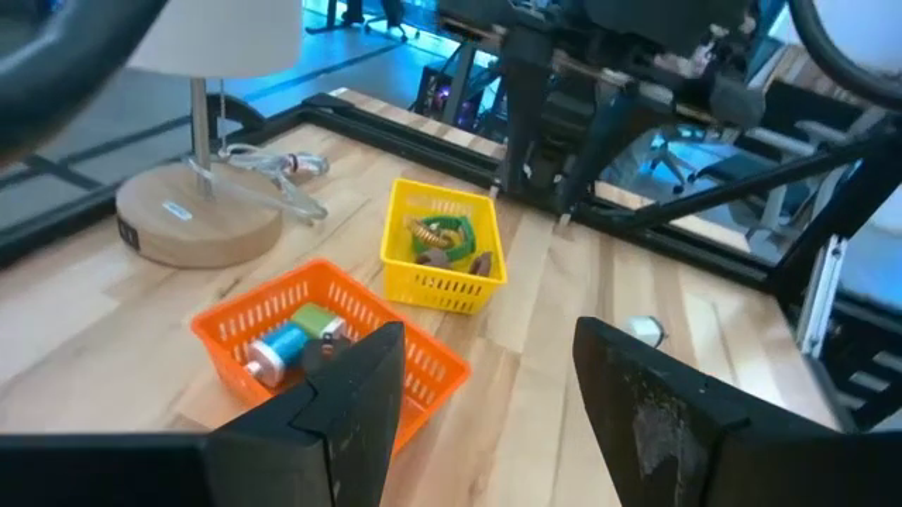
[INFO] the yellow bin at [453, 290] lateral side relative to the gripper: left
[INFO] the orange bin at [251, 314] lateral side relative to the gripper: left
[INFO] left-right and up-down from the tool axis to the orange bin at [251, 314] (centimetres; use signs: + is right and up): [-15, -9]
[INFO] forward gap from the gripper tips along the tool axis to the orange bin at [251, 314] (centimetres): 19
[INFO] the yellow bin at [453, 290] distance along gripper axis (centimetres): 28
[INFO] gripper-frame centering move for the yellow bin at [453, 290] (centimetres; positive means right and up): [-1, -11]
